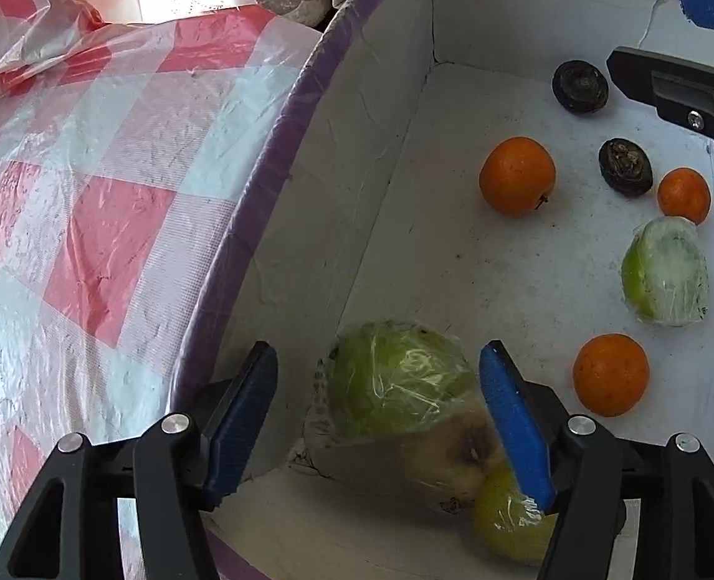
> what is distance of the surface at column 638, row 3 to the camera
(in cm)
13.8 centimeters
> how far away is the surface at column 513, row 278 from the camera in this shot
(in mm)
199 millimeters
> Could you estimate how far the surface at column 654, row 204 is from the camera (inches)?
7.5 inches
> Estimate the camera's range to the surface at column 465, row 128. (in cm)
22.9 centimeters
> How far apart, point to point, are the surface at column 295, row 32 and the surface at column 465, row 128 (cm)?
14.0 centimeters
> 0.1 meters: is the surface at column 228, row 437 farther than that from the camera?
Nope
